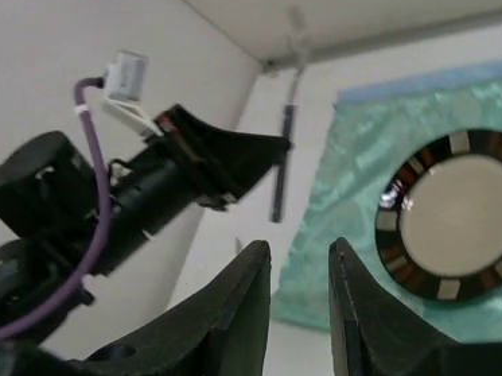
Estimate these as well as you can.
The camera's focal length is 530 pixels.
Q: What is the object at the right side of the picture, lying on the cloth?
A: A round plate with a dark patterned rim
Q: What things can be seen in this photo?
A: A black robot arm with a purple cable, dark gripper fingers, a thin dark stick-like object, a light green cloth and a round object with a dark patterned rim on a white surface.
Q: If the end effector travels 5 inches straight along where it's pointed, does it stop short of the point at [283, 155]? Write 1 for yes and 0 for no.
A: 1
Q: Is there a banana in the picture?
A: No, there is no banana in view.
